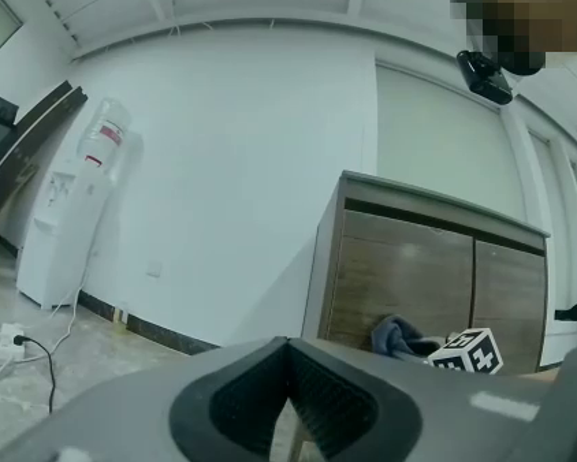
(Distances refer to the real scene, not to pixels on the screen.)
- spatial distance point column 219, row 125 to point column 122, row 309: 118.1 centimetres.
- spatial distance point column 249, row 310 to point column 395, row 157: 129.8 centimetres.
- spatial distance point column 425, row 163 to point column 164, row 115: 182.1 centimetres.
- less depth (point column 164, row 115 vs point column 249, row 310): Point column 249, row 310.
- measured depth of point column 395, row 157: 126.7 centimetres.
- point column 219, row 125 camera range: 114.4 centimetres.
- point column 224, row 302 camera range: 89.9 centimetres.
